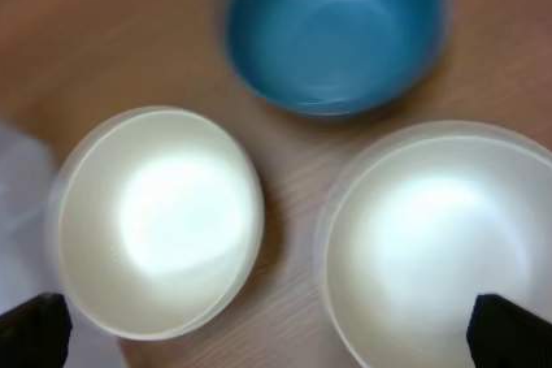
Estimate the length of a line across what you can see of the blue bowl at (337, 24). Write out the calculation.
Physical size ≈ 16.6 cm
Opposite edges: (226, 23), (446, 23)
Size in the image = 446 − 226 = 220 px
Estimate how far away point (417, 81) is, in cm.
34.8
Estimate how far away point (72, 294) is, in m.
0.308
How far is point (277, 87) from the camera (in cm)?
36.4
